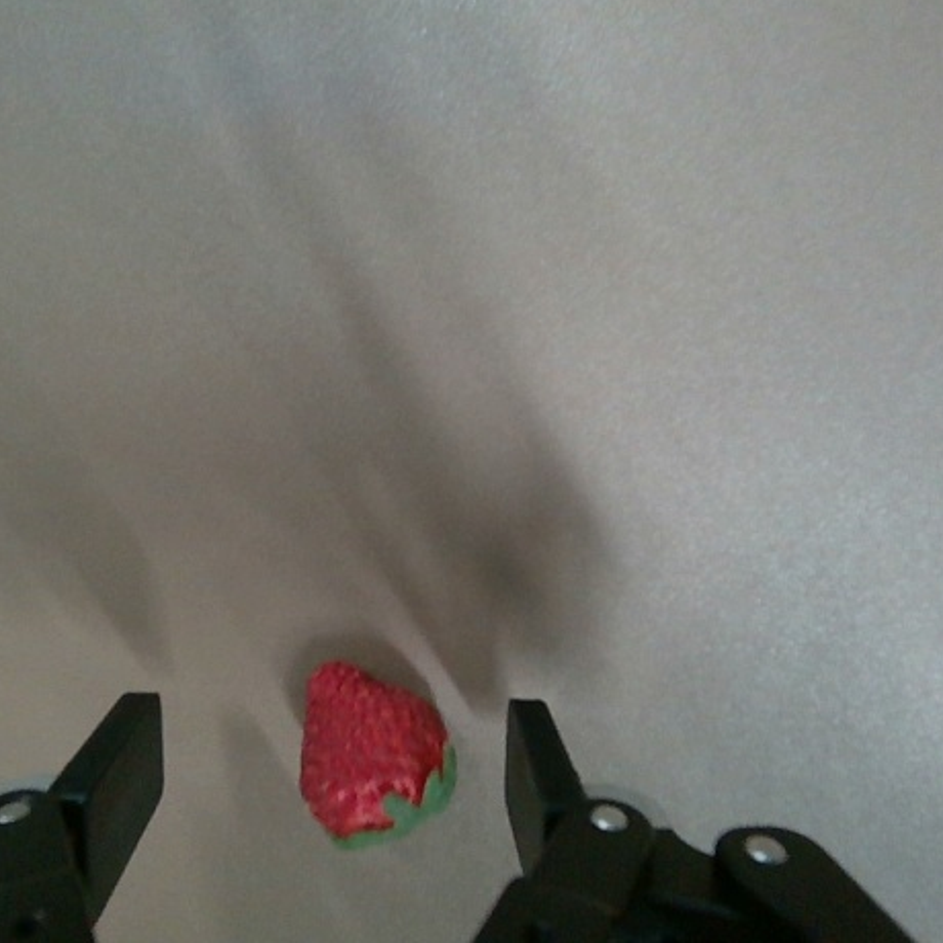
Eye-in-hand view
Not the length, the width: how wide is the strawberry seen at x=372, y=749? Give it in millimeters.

About 31 millimeters.

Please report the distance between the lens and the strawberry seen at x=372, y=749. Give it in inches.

About 6.1 inches.

